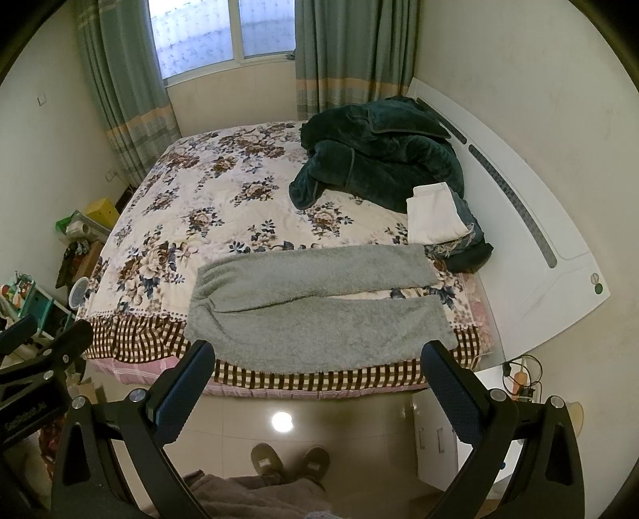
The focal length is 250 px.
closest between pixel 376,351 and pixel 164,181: Pixel 376,351
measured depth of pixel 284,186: 111.3 centimetres
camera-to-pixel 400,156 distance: 97.4 centimetres
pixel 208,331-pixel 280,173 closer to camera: Pixel 208,331
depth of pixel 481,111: 77.8 centimetres
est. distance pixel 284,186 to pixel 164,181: 81.4 centimetres
